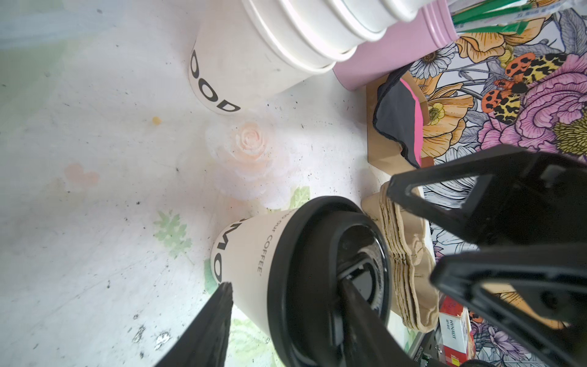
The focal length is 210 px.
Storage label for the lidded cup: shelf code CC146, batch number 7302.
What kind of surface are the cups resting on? They are on a pale, whitish surface with faint floral and leaf patterns.
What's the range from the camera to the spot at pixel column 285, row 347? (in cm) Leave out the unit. 9.4
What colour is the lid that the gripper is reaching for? Black
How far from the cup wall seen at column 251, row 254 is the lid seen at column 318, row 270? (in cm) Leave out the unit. 4.7
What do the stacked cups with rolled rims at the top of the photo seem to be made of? They seem to be made of paper.
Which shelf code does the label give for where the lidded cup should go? The label gives the shelf code CC146.
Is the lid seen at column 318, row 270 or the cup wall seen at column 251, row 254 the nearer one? lid
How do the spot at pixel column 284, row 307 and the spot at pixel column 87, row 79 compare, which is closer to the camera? spot at pixel column 284, row 307
